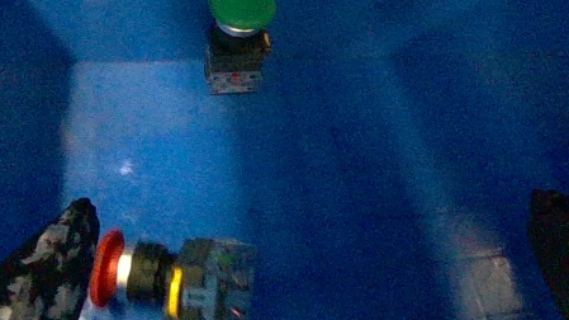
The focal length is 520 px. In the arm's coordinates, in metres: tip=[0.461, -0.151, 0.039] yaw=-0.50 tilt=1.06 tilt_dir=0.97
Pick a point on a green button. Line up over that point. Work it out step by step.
Green button: pixel (241, 3)
Spot straight below the gripper: (234, 313)
Gap right in the image: about -0.003 m
Gap up in the image: about 0.157 m
Image right, in the arm's axes = (cos(yaw), sin(yaw)) = (cos(-0.50), sin(-0.50)) = (0.878, -0.479)
Image up, in the arm's axes = (-sin(yaw), cos(yaw)) = (0.479, 0.878)
Move = gap right * image right + gap up * image up = -0.003 * (0.878, -0.479) + 0.157 * (0.479, 0.878) = (0.073, 0.139) m
Goal = tip + move = (0.461, -0.151) + (0.073, 0.139) = (0.534, -0.012) m
Distance to move = sqrt(0.073^2 + 0.139^2) = 0.157 m
Lined up to begin with (within 0.02 m)? 0.157 >= 0.02, so no
